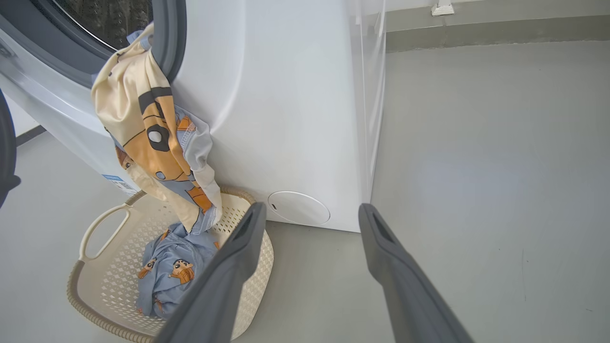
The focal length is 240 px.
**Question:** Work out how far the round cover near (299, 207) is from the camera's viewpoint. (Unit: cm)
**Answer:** Somewhere near 38.6 cm.

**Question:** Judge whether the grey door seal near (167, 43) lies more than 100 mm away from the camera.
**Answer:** Yes

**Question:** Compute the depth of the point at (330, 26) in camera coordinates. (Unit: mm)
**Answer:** Looks like 163 mm.

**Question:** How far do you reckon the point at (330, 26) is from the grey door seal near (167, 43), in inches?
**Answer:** Around 6.8 in, point to point.

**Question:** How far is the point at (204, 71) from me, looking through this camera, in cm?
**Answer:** 24.6 cm, roughly.

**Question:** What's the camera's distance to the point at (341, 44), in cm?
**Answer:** The camera is 17.1 cm from the point at (341, 44).

